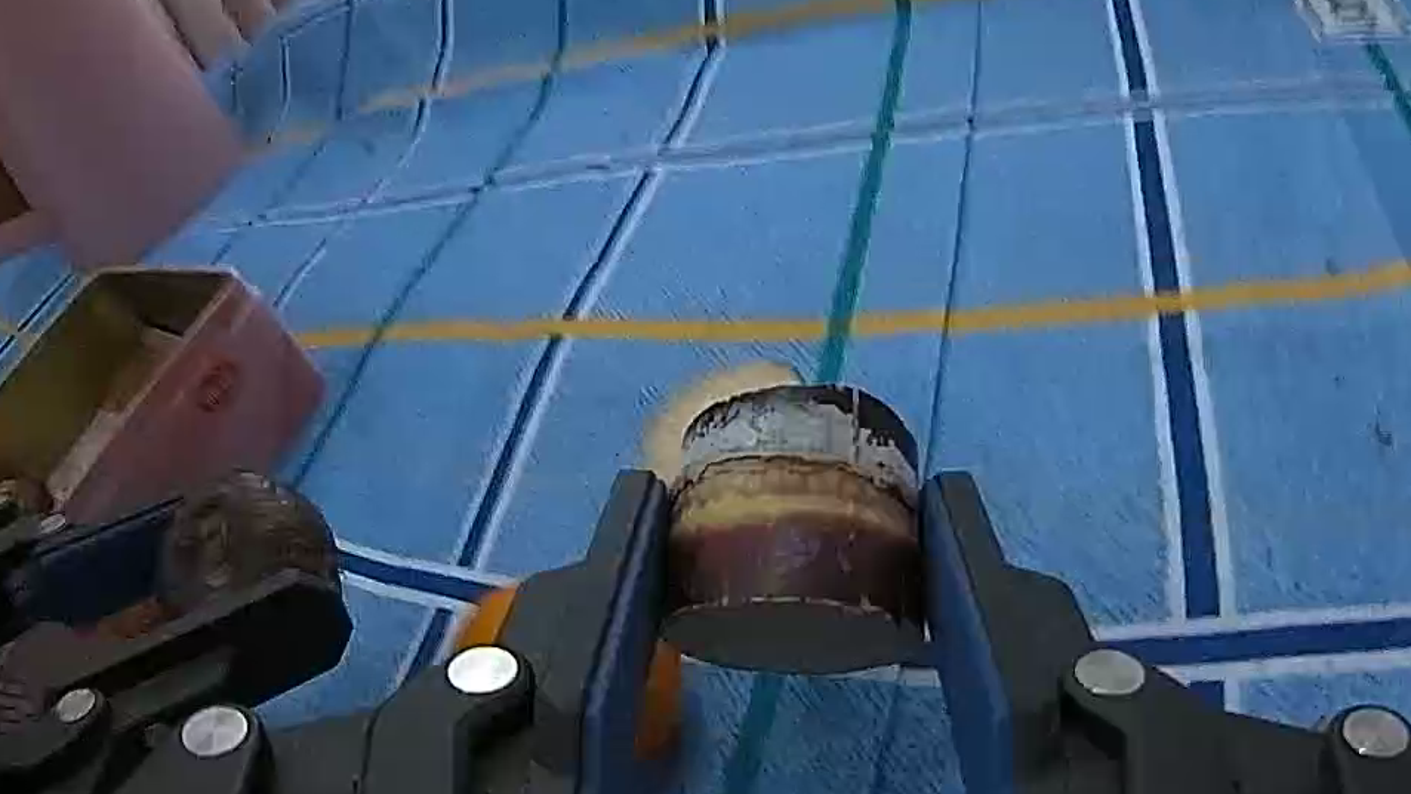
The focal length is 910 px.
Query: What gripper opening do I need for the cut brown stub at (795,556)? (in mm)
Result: 30 mm
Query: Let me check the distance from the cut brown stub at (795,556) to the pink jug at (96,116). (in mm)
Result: 504 mm
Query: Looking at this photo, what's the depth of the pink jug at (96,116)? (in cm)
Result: 40.0 cm
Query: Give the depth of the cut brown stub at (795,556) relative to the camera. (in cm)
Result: 10.1 cm
